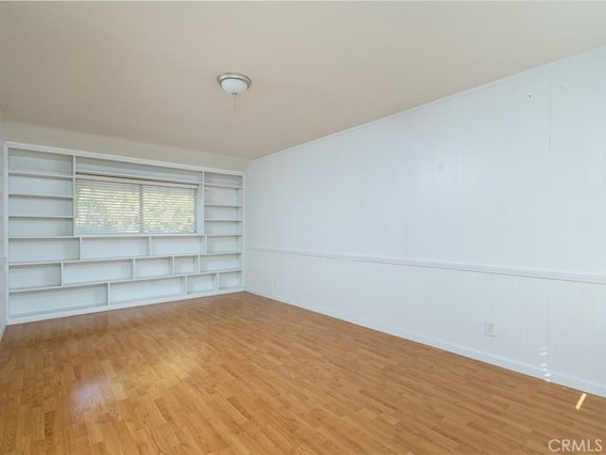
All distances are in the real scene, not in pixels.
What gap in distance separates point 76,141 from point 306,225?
3.49m

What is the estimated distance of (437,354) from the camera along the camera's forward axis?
10.1ft

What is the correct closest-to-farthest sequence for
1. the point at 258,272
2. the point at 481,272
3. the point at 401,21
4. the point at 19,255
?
the point at 401,21, the point at 481,272, the point at 19,255, the point at 258,272

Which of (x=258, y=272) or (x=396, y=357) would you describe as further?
(x=258, y=272)

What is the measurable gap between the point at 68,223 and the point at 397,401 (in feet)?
16.1

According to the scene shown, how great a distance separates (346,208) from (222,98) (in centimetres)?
205

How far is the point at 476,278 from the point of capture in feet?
9.74

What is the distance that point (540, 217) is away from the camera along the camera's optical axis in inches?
102

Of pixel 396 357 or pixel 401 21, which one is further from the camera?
pixel 396 357

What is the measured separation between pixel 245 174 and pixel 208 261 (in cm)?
185

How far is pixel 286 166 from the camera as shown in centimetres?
534

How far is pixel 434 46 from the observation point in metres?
2.25

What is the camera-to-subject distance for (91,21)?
201cm

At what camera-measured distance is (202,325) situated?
4.05m

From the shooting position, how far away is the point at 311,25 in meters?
2.02

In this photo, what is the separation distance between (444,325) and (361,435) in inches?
67.7

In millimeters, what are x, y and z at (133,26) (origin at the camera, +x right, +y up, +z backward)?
(-1101, 1310, -2057)

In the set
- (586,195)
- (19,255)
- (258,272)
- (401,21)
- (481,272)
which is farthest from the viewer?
(258,272)

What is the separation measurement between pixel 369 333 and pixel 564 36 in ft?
10.3

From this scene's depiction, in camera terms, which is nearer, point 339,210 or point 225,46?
point 225,46

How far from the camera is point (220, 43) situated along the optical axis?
223 cm

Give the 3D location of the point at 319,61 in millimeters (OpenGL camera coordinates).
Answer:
(130, 1298, -2464)

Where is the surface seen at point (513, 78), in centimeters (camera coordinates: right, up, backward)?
(182, 129, -272)
